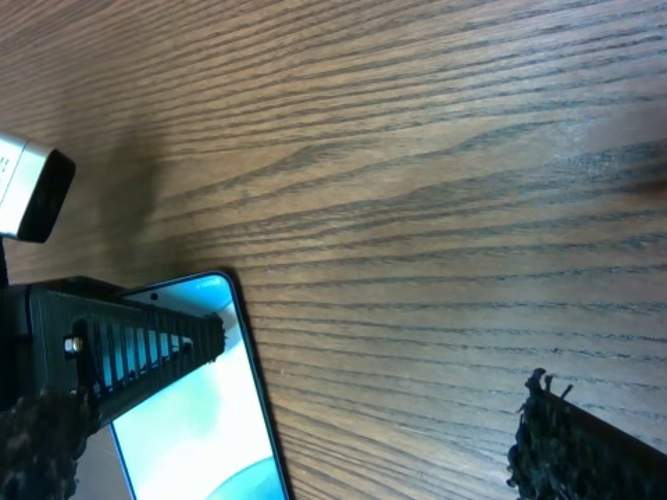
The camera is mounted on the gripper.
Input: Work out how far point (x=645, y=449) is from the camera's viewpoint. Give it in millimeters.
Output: 70 mm.
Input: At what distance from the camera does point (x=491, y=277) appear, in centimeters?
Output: 15.9 cm.
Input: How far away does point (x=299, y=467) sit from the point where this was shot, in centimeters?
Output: 23.3 cm.
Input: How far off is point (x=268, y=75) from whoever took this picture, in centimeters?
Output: 18.6 cm.
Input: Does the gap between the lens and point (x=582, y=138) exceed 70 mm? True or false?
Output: True.
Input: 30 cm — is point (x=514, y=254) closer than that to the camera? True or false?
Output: True.
